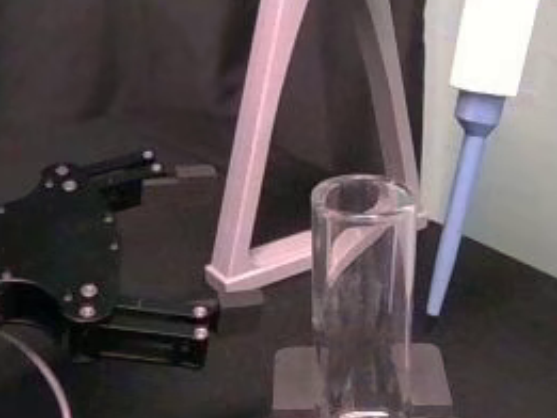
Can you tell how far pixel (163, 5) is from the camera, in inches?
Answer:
Approximately 31.4 inches.
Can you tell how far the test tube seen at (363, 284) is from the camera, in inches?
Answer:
Approximately 5.6 inches.
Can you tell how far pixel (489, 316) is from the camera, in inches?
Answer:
Approximately 19.6 inches.
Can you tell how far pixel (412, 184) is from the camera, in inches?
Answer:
Approximately 24.2 inches.
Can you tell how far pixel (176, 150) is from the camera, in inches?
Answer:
Approximately 28.9 inches.
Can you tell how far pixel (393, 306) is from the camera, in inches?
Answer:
Approximately 5.6 inches.
